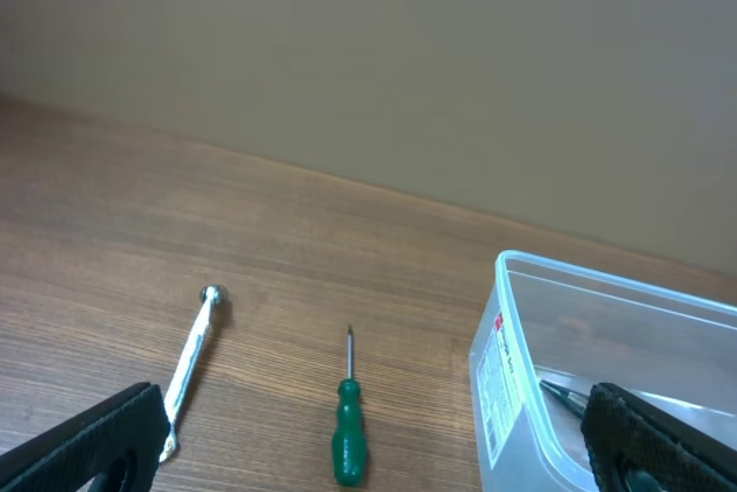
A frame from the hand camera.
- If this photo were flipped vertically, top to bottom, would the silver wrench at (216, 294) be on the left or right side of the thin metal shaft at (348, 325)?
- left
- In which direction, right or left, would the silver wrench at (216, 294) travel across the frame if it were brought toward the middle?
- right
